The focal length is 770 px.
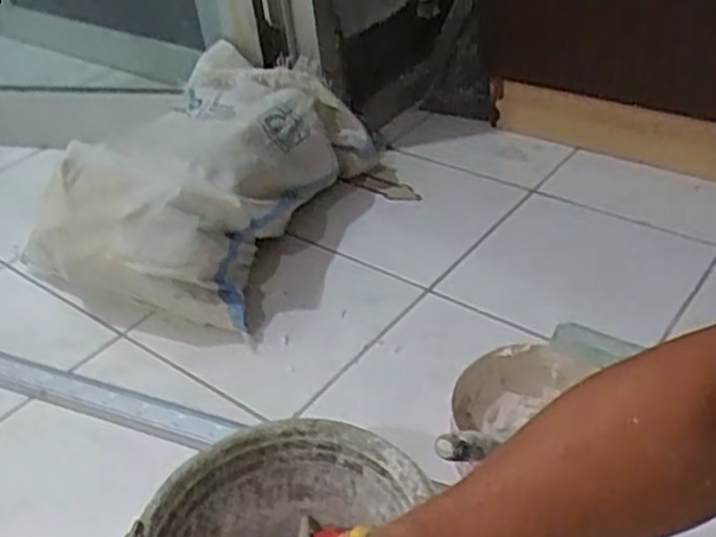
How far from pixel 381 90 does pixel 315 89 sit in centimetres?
29.7

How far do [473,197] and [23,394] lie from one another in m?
0.685

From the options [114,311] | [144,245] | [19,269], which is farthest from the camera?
[19,269]

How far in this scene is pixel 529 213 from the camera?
1.145m

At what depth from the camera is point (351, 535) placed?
2.119ft

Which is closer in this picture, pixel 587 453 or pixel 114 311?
pixel 587 453

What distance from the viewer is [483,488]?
41.0cm

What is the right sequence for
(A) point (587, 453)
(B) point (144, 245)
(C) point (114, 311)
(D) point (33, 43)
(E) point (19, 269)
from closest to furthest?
(A) point (587, 453) → (B) point (144, 245) → (C) point (114, 311) → (E) point (19, 269) → (D) point (33, 43)

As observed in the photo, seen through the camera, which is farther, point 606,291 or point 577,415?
point 606,291

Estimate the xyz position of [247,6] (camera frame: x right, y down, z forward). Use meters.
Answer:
(-0.167, -0.395, 1.158)

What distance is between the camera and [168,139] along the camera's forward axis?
97.5 centimetres

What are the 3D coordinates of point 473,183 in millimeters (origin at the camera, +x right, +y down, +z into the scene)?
(180, -133, 1199)

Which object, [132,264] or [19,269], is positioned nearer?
[132,264]

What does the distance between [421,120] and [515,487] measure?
1049mm

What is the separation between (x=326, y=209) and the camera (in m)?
1.144

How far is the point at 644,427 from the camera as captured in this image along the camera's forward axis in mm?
383

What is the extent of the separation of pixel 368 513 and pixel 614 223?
2.015 feet

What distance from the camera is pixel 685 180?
113.9cm

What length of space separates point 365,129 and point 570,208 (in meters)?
0.335

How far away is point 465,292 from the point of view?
1.140m

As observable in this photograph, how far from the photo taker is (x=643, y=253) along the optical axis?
1.075 metres

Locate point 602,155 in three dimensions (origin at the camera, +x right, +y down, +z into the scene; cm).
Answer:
(39.1, -18.0, 122.8)

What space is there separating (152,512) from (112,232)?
0.419 m
